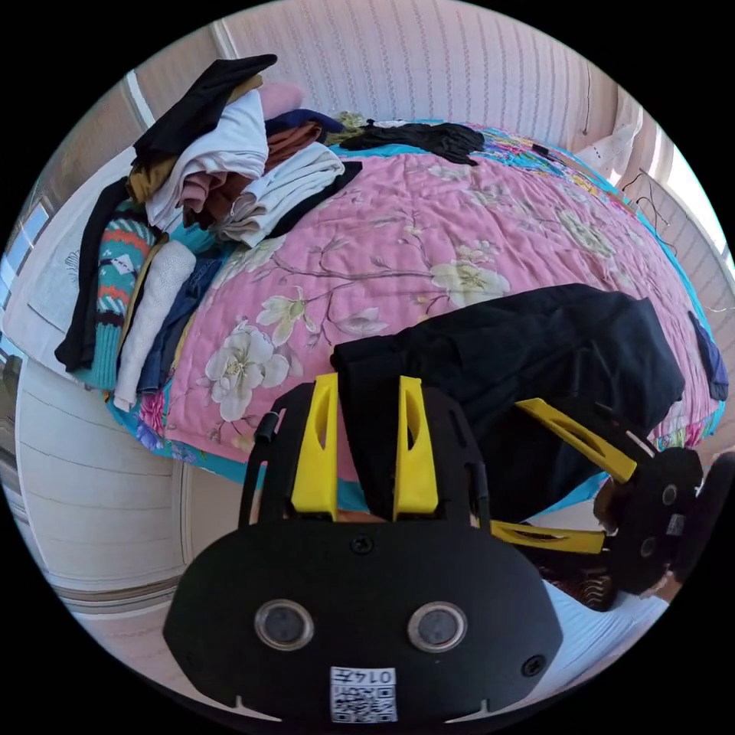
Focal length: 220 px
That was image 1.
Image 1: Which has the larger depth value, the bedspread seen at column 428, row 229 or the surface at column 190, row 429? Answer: bedspread seen at column 428, row 229
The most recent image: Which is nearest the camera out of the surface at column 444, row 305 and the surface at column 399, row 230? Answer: surface at column 444, row 305
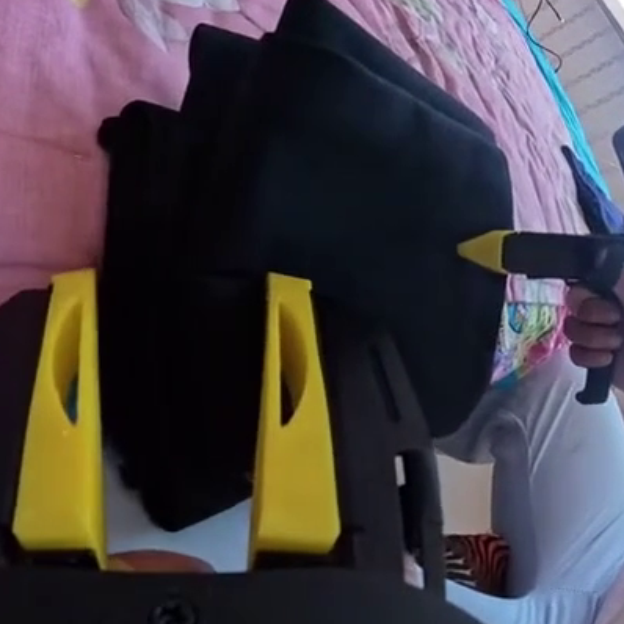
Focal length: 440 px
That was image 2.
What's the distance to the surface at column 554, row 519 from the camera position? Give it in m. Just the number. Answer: 0.541
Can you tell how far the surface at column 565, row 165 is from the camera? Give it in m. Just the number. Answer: 0.985
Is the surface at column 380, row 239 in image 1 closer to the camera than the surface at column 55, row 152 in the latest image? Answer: no
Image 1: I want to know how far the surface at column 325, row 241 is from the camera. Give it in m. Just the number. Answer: 0.379
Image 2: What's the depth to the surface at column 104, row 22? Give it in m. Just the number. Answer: 0.213
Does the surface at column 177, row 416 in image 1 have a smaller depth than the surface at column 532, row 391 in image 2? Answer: yes
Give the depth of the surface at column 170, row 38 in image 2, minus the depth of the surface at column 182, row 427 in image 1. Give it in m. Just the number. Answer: -0.050
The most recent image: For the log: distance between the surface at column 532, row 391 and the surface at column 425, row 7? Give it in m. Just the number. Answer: 0.675
